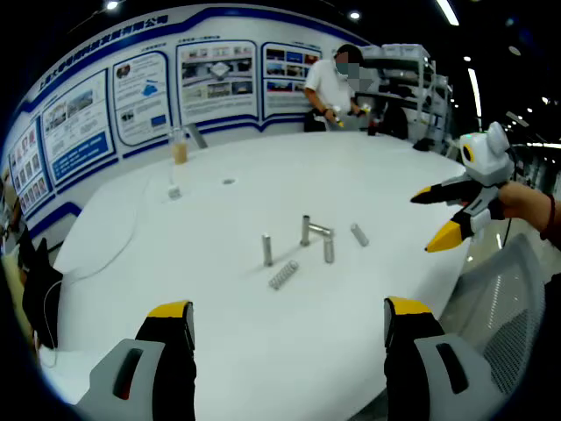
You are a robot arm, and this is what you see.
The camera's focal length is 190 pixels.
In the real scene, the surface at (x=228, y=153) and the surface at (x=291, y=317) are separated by 832 millimetres, point to point.
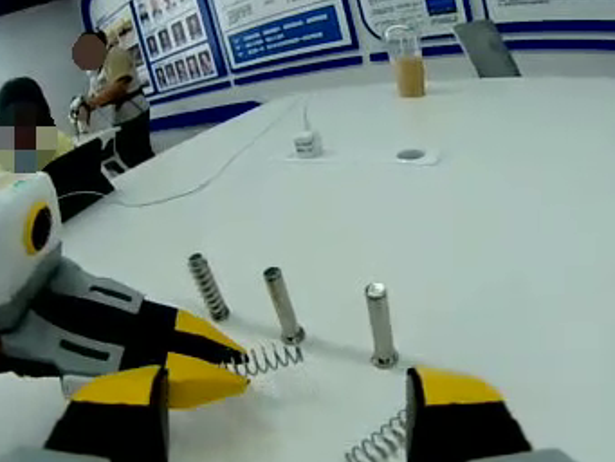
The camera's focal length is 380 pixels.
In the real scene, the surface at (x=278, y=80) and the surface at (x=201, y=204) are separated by 2452 millimetres, point to point.
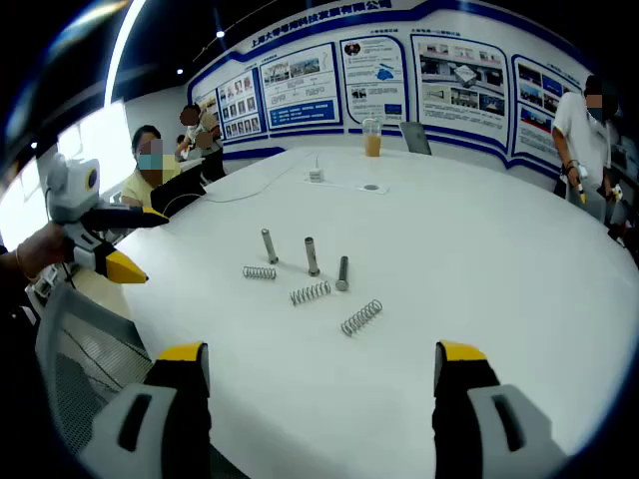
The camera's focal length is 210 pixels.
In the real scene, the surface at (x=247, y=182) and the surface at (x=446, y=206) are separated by 666 millimetres, point to point.
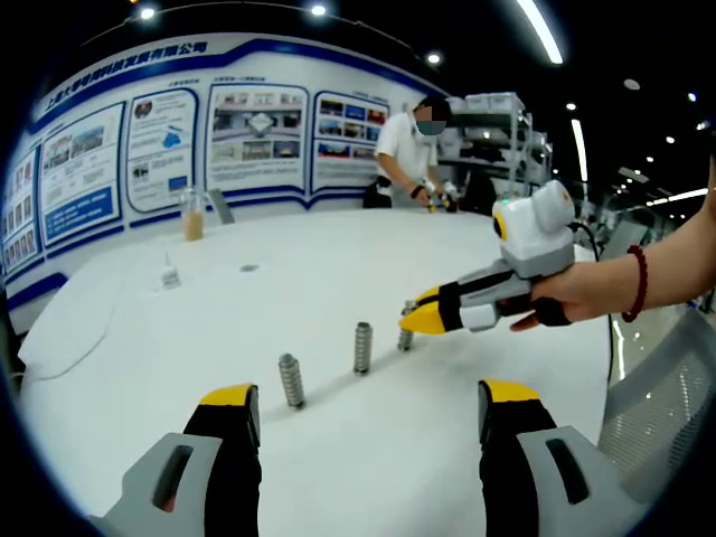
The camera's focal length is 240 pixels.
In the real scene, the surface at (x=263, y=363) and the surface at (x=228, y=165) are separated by 2068 millimetres, point to point.
